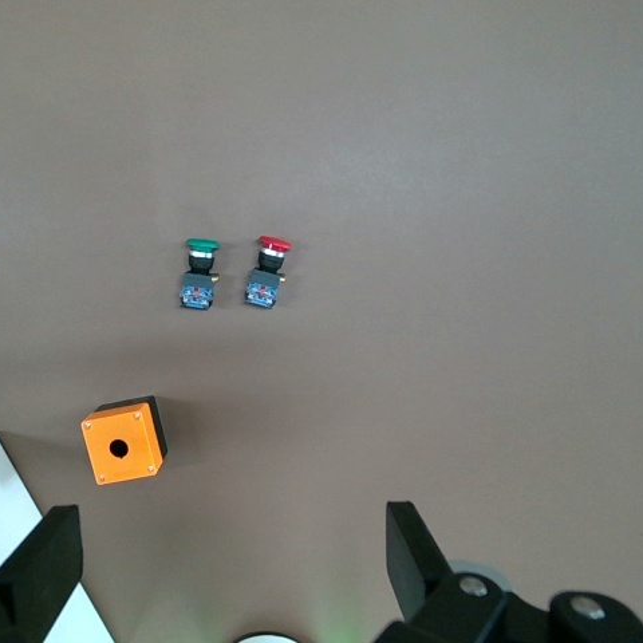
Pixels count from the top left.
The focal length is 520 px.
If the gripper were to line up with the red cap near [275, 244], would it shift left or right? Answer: Right
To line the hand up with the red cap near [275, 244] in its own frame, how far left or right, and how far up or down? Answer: Right 0.9 in, up 3.9 in
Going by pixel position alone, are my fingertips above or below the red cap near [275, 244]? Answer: Below
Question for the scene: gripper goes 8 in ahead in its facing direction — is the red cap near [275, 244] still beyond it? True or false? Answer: True
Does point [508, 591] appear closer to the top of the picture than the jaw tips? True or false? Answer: False
